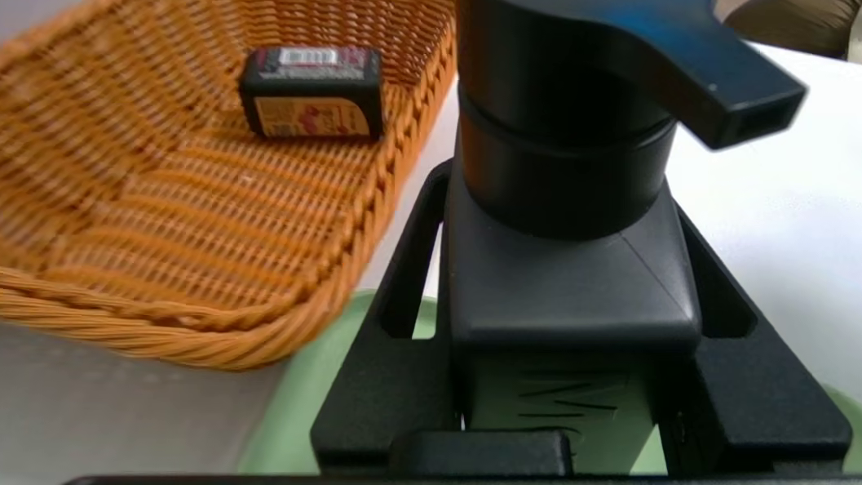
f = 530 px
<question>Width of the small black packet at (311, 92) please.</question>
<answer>It measures about 55 mm.</answer>
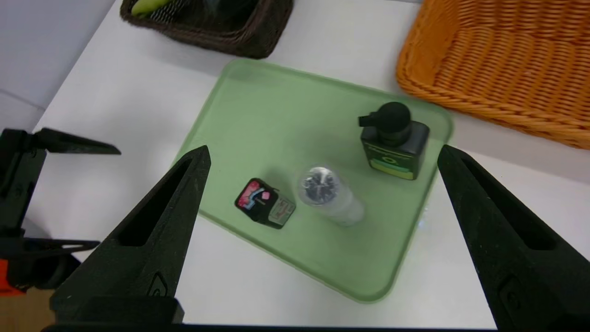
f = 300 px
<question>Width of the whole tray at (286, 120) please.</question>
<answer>It measures about 270 mm.</answer>
